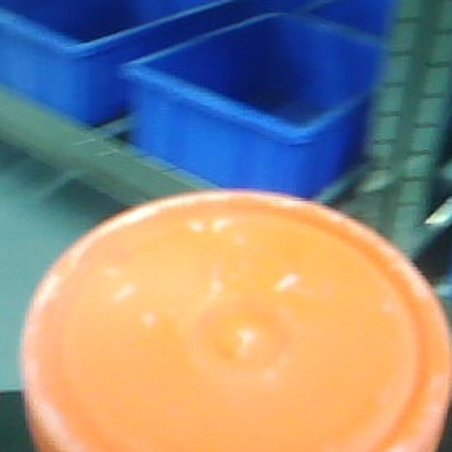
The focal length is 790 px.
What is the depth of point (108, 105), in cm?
149.8
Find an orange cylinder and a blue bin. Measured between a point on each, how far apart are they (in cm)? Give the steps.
Orange cylinder: at (240, 356), depth ≈ 9.4 cm
Blue bin: at (53, 37), depth ≈ 140.7 cm
Offset in the image plane ≈ 43.6 cm
Depth offset = 140.7 - 9.4 = 131.3 cm
Total distance = √(offset in the image plane² + depth offset²) = √(43.6² + 131.3²) = 138.3 cm
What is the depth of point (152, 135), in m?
1.368
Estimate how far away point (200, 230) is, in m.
0.109
